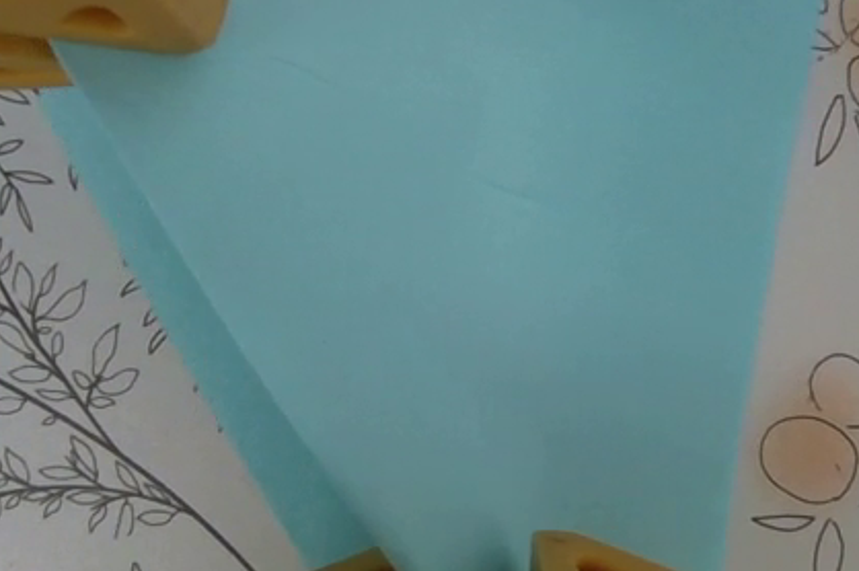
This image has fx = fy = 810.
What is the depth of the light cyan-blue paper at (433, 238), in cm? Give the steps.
Physical span ≈ 8.9 cm
Edge pixels: (86, 176), (762, 298)
Span in pixels = √((762 - 86)² + (298 - 176)²) = 687 px
Depth = focal length · physical span / span in pixels = 810 · 8.9 / 687 = 10.5 cm
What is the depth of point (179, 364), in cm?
10.2
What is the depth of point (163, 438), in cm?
10.1
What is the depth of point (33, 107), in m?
0.105
